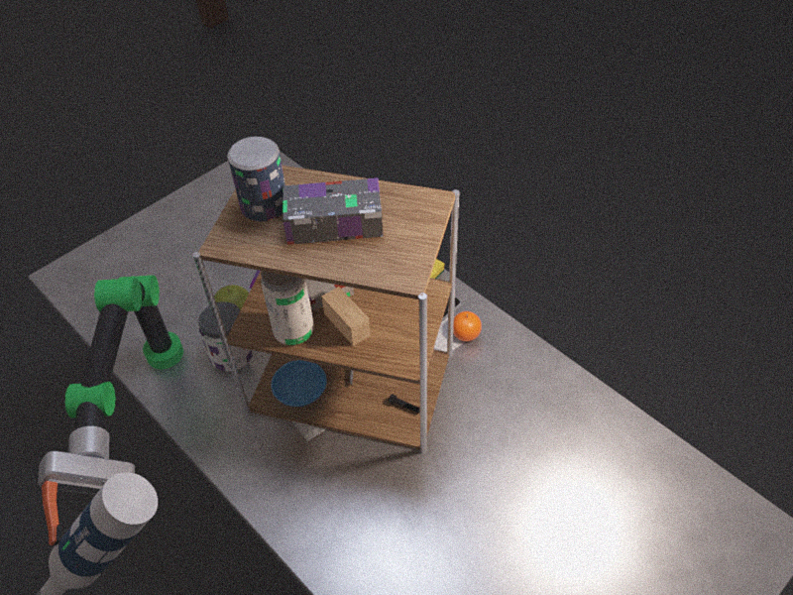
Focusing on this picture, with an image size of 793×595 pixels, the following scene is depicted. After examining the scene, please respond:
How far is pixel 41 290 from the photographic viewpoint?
5.545 ft

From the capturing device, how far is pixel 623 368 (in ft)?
7.503

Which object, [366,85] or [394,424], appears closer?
[394,424]

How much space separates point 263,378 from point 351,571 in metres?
0.420

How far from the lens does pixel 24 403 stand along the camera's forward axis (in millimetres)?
2269

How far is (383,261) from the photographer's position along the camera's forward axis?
1.126 metres

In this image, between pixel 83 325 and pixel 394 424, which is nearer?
pixel 394 424

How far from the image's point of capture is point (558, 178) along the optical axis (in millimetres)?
2830

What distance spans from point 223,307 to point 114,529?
55.2 cm

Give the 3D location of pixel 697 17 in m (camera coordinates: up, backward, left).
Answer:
(1.260, -3.504, -1.353)

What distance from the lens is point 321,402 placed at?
1.472 metres

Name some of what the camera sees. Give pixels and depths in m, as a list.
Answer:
- bottle (100, 533): 1.019 m
- block (346, 315): 1.273 m

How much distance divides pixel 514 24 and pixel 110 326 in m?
2.759

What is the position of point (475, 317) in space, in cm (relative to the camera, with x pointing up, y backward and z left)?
(-4.0, -154.0, -15.6)

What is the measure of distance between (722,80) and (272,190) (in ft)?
8.689

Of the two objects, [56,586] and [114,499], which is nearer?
[114,499]

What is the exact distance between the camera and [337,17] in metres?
3.592

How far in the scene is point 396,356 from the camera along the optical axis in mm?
1275
